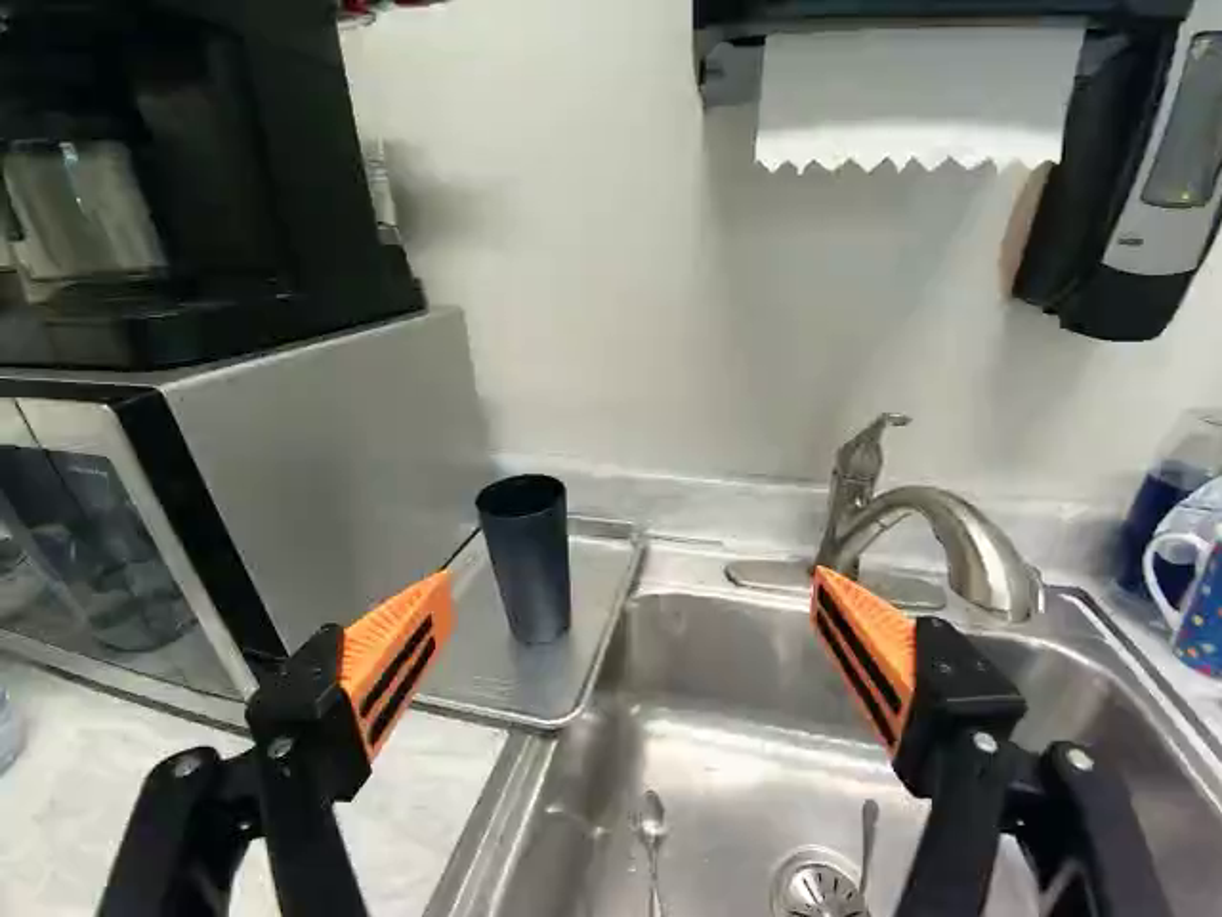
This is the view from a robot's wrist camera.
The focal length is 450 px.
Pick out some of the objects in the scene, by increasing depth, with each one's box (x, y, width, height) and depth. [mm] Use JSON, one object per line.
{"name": "silver microwave", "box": [0, 309, 491, 413], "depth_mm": 275}
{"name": "metal faucet", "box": [727, 413, 316, 210], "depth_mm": 314}
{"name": "black cup", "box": [475, 474, 96, 170], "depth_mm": 410}
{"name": "metal tray", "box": [414, 516, 229, 214], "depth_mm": 453}
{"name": "metal spoon", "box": [630, 789, 38, 128], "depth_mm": 518}
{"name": "metal spoon", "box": [859, 799, 19, 99], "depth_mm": 524}
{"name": "stainless steel sink", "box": [428, 583, 794, 334], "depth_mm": 601}

